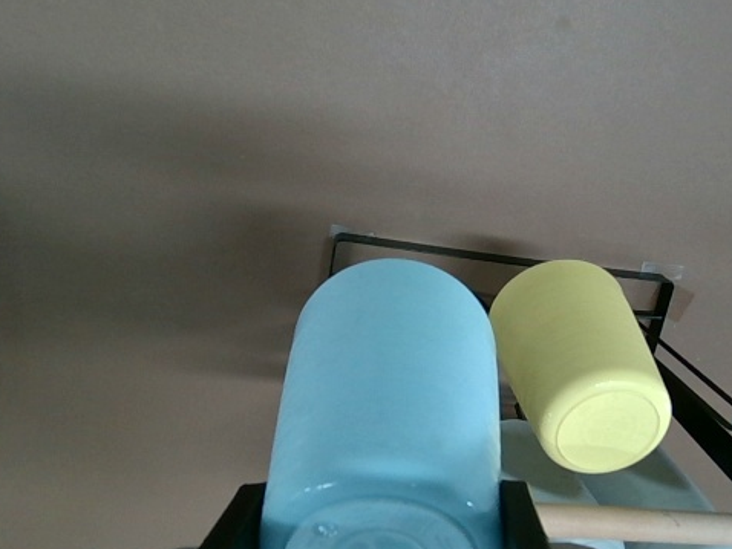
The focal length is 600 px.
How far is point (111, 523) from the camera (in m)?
0.422
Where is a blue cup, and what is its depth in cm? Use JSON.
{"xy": [383, 447], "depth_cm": 12.8}
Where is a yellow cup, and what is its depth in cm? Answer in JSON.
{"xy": [584, 364], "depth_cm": 23.9}
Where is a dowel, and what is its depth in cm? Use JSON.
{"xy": [679, 525], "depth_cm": 24.8}
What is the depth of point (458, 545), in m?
0.128
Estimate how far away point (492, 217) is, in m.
0.379
